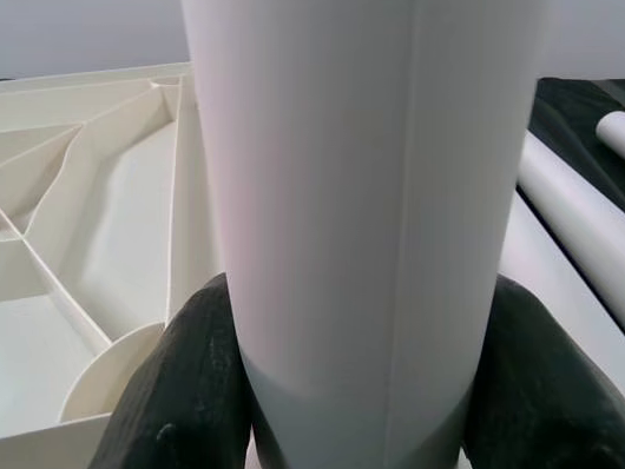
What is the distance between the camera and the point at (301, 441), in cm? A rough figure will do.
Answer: 7
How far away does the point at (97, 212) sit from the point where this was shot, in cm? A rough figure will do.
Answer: 28
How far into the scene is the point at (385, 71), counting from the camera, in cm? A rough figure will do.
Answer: 5
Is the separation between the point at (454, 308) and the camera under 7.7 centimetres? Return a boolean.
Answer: true
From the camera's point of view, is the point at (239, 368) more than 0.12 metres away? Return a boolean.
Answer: false
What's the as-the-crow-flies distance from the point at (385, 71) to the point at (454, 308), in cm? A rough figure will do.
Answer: 3
